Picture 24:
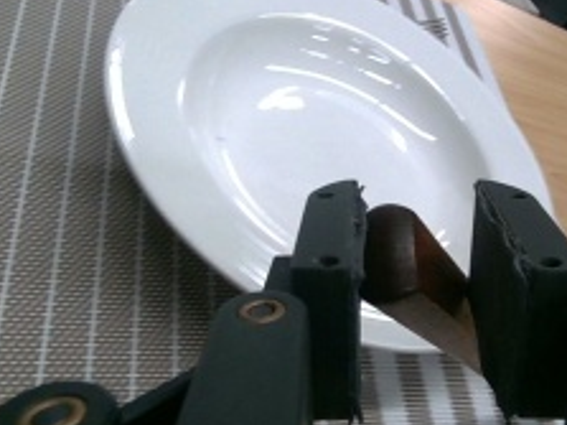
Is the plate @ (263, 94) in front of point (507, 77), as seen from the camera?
yes
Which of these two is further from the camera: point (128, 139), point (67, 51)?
point (67, 51)
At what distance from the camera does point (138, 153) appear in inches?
7.4
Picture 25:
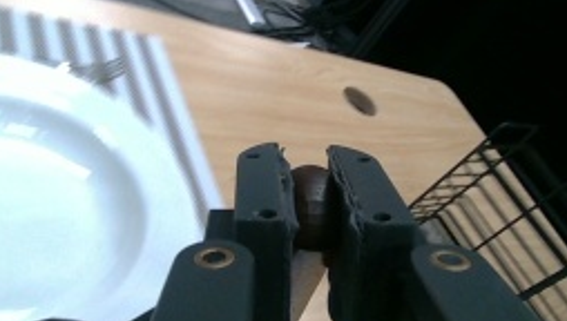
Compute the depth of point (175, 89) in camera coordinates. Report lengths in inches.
16.7
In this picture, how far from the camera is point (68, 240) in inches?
10.8
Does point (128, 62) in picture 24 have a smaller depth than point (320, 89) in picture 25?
yes
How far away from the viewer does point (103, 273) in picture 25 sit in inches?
10.4
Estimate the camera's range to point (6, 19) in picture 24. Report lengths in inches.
9.8
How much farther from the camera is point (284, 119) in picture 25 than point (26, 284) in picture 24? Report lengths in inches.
11.7
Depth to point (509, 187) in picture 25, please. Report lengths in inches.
17.9
